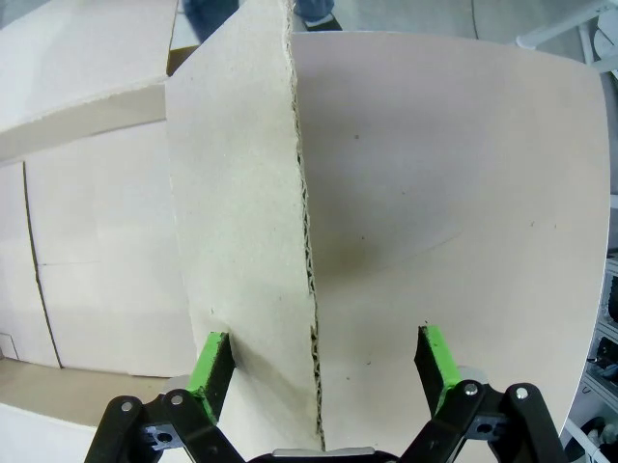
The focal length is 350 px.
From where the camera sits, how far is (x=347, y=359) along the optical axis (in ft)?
1.04

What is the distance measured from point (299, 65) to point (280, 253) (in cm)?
22.4

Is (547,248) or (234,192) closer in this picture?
(234,192)

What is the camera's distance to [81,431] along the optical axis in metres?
0.22

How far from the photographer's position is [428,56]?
268mm

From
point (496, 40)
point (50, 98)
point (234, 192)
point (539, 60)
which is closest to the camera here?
point (234, 192)

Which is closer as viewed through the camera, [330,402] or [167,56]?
[167,56]

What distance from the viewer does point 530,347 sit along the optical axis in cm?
31.9

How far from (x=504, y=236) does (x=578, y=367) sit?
0.23 metres

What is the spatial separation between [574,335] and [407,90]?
0.34 metres

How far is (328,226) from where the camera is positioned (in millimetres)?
294

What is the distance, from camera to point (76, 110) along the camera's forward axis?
0.638 ft

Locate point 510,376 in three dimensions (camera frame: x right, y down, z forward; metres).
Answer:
(0.224, 0.152, 0.325)

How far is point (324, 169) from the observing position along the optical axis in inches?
11.25

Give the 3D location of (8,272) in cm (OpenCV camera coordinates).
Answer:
(-35.4, 3.7, 29.9)

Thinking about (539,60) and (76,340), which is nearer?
(539,60)

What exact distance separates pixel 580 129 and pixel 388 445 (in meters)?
0.41

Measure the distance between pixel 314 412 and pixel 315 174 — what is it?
0.21m

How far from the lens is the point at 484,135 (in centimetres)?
28.0

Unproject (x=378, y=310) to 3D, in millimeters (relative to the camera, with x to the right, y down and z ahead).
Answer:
(62, 63, 308)

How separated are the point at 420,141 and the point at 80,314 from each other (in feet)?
1.23

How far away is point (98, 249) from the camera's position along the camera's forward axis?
294 mm

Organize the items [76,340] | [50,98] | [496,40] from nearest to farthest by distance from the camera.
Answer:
[50,98], [76,340], [496,40]
